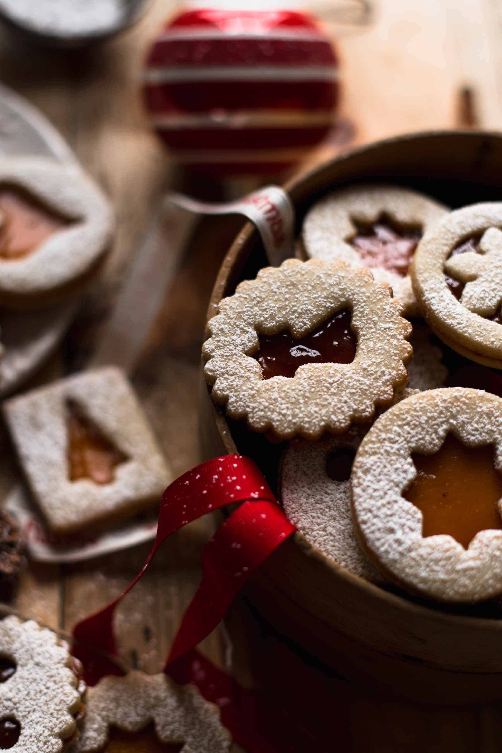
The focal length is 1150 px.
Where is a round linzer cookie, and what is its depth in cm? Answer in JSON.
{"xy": [307, 349], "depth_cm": 35.1}
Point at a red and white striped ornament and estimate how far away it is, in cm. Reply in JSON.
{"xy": [241, 89], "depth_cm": 45.0}
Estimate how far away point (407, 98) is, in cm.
51.9
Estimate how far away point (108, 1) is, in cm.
50.8
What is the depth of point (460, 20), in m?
0.539
